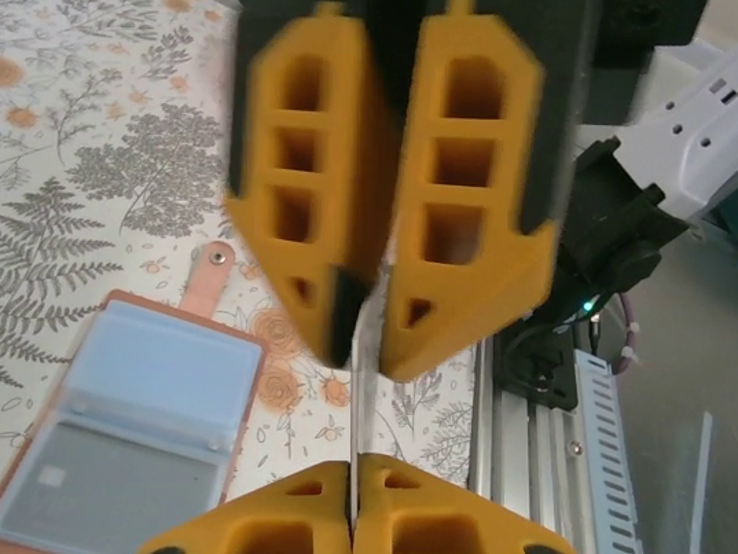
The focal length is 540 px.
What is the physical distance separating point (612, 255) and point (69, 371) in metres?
0.346

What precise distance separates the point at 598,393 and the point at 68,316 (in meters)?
0.397

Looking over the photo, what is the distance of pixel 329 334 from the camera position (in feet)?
0.324

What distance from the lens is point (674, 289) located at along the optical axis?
0.597 m

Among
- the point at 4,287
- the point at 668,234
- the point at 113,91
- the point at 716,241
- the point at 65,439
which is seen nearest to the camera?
the point at 65,439

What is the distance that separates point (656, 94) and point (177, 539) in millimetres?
735

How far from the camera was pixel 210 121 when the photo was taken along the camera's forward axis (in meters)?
0.467

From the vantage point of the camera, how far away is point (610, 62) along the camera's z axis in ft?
0.403

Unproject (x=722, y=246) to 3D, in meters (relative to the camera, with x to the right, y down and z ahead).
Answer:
(0.446, -0.038, 0.702)

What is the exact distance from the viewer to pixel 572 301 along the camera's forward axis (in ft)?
1.379

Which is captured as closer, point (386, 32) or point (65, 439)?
point (386, 32)

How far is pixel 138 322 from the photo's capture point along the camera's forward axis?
12.35 inches

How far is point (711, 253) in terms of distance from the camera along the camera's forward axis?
2.232 ft

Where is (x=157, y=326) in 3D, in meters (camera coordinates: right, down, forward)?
(-0.127, 0.030, 0.317)

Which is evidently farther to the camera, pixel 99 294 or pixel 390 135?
pixel 99 294

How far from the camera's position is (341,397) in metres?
0.350

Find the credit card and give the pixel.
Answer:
[355,415]

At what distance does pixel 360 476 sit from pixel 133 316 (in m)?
0.273
